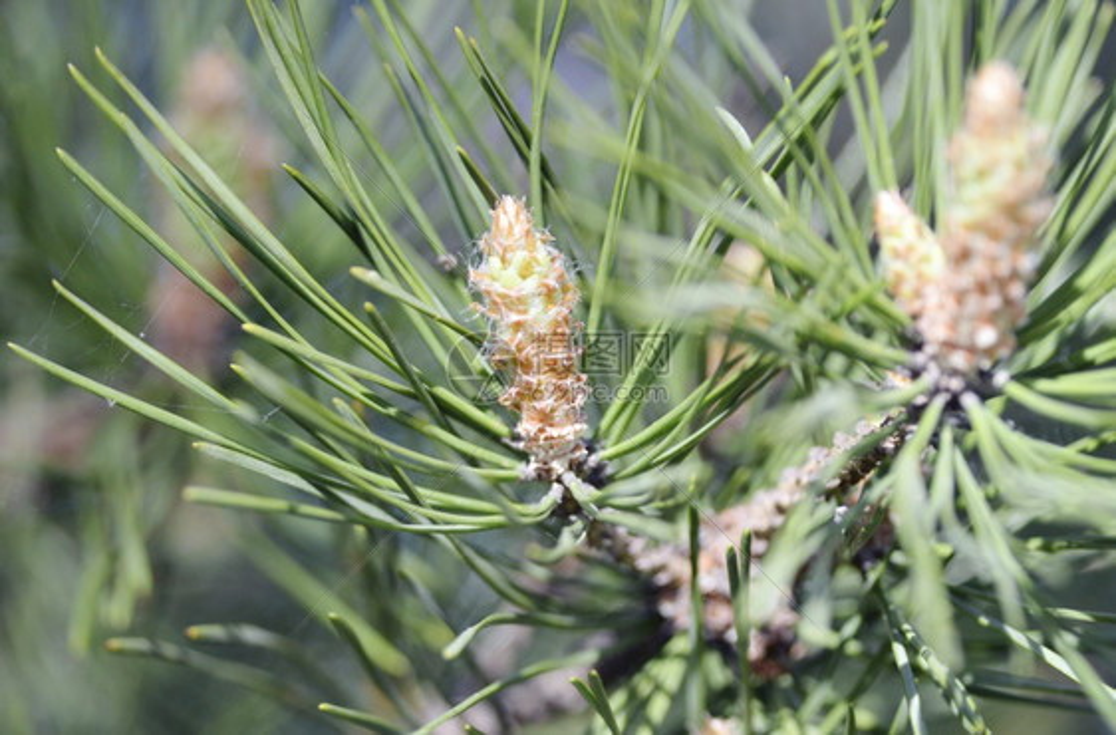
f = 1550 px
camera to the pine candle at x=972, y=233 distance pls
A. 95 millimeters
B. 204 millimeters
B
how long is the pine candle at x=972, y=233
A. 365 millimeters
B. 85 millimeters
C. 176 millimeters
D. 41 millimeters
D
